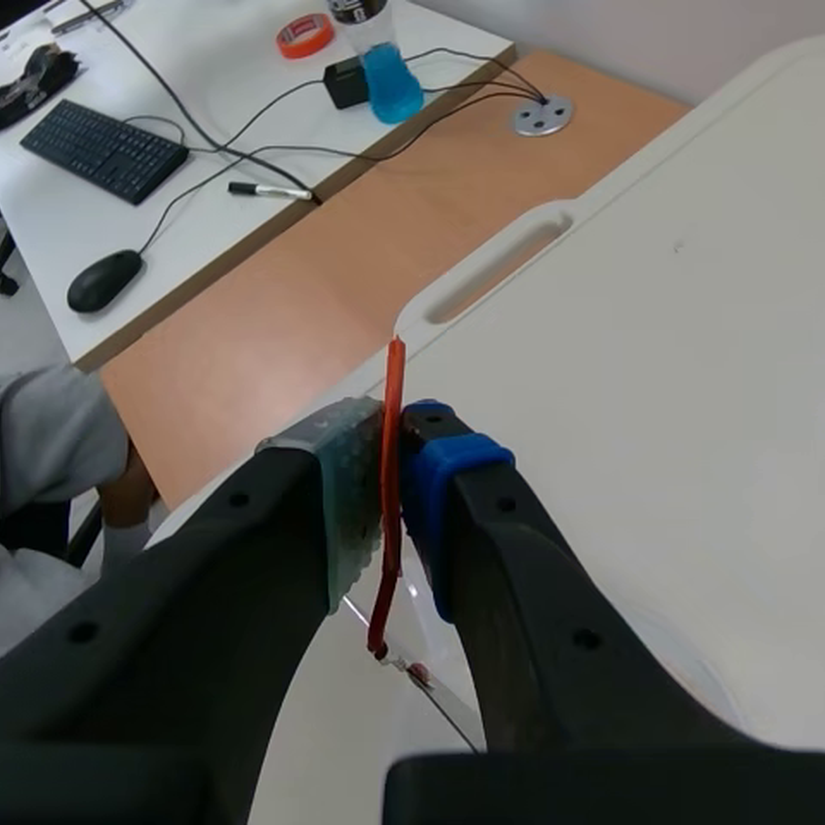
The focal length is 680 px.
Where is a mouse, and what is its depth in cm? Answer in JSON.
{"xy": [105, 279], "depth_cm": 83.3}
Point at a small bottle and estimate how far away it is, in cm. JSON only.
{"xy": [368, 38], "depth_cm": 80.5}
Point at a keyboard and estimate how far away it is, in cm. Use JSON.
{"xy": [116, 155], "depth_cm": 101.7}
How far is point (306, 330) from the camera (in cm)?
72.2
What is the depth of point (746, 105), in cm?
39.3
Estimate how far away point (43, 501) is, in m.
1.105
